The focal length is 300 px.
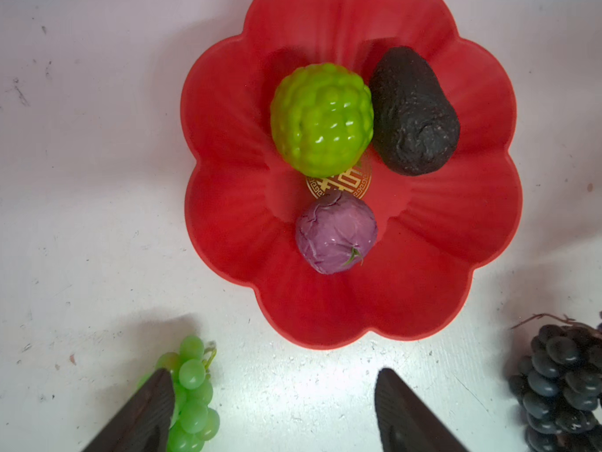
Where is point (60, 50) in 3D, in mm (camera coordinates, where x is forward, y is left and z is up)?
(215, 193, 132)

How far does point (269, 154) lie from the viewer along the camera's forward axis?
0.816ft

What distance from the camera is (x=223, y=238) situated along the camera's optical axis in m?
0.209

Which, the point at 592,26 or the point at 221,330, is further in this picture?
the point at 592,26

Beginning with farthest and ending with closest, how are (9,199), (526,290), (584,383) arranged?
(526,290) > (584,383) > (9,199)

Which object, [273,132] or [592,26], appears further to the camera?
[592,26]

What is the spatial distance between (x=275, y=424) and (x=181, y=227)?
0.569 feet

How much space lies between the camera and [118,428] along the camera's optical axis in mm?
66

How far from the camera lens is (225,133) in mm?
217

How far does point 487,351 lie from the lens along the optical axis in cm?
29.2

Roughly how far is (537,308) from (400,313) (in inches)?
6.45

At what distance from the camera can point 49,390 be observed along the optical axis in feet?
0.700

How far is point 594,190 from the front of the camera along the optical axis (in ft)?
1.035

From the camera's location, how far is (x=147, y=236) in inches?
9.02

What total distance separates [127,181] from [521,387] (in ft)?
1.254

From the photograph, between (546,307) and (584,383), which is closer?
(584,383)

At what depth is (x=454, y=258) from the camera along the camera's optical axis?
0.246m

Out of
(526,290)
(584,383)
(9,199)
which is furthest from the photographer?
(526,290)

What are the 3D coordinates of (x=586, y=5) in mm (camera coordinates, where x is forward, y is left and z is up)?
(315, -277, 202)

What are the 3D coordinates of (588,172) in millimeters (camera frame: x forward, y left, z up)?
(314, -275, 48)

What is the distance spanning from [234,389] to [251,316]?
0.058m

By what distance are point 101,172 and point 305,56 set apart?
0.187 m

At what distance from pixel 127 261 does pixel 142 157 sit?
8.0cm
